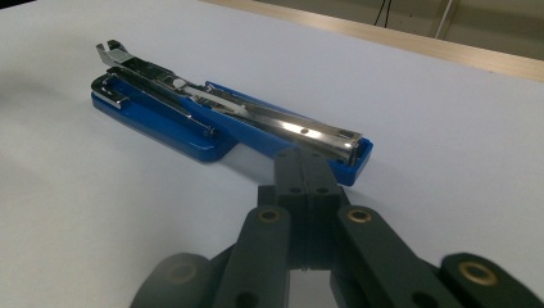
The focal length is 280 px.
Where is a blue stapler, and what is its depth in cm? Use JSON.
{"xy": [199, 118], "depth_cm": 17.1}
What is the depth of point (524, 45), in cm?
107.0
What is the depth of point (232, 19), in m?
0.345
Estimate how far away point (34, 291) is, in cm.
12.3
